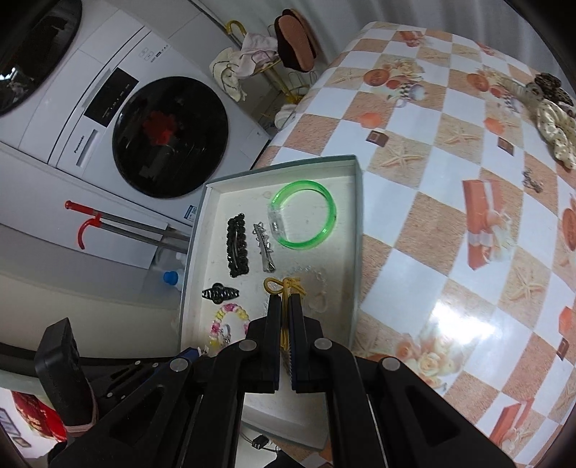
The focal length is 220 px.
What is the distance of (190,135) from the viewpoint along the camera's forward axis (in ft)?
2.46

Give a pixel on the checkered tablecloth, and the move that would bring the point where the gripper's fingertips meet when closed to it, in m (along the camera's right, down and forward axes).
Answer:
(450, 216), offset (0.165, -0.064, 0.041)

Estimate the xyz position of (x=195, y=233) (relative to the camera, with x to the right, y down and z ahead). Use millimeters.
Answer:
(-118, -16, 285)

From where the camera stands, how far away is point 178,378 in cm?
5.8

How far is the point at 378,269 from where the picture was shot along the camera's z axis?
19.7 centimetres

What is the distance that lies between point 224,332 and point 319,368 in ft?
0.70

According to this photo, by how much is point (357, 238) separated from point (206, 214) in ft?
0.68

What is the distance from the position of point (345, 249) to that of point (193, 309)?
211 millimetres

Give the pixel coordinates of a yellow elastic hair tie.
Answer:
(286, 286)

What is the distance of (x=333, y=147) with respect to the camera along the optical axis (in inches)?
9.93

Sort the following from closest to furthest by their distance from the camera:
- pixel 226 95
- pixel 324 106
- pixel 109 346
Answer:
1. pixel 324 106
2. pixel 109 346
3. pixel 226 95

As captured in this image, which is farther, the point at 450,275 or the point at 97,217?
the point at 97,217

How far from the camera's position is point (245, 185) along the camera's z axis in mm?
290

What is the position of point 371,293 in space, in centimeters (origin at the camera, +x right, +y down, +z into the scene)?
(8.5, 4.6, 19.4)

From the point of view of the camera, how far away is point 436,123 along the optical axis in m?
0.19

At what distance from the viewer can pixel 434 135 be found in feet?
0.63

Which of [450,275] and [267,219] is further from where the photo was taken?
[267,219]

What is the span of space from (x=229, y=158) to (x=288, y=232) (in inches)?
33.35

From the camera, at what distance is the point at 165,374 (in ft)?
0.19
